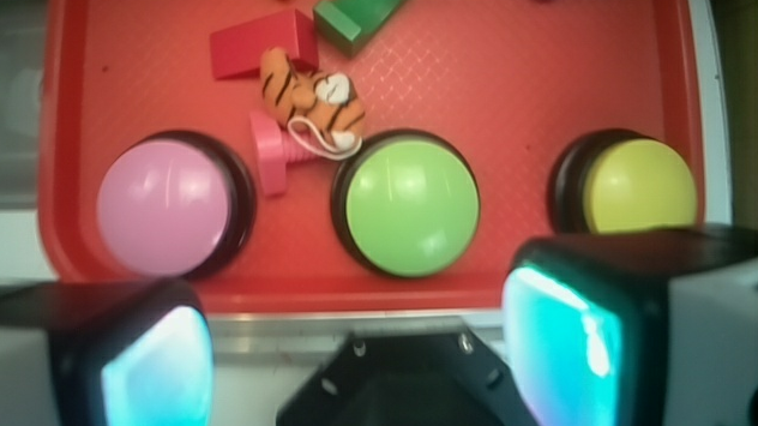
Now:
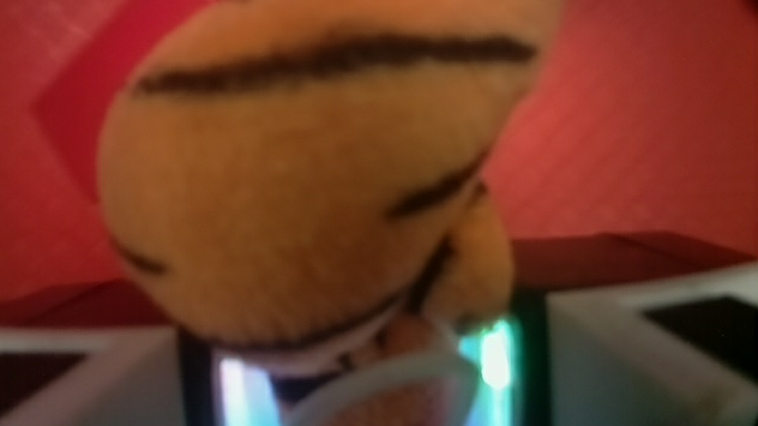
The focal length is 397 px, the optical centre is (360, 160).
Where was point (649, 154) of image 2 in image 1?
[472, 70]
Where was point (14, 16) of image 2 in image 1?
[197, 12]
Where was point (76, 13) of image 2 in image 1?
[224, 12]
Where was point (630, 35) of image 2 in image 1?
[459, 17]
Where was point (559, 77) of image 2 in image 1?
[424, 36]
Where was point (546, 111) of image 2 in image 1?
[419, 50]
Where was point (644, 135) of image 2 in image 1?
[469, 61]
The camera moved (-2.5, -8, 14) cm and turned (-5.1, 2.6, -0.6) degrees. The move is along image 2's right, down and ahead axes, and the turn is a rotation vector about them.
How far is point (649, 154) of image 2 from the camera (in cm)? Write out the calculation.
Match in image 1: (472, 70)
Lens distortion: too large to triangulate
Depth by eye ≈ 11.5 cm
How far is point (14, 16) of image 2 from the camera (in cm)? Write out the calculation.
Match in image 1: (197, 12)
Lens distortion: too large to triangulate
Depth by eye ≈ 9.2 cm
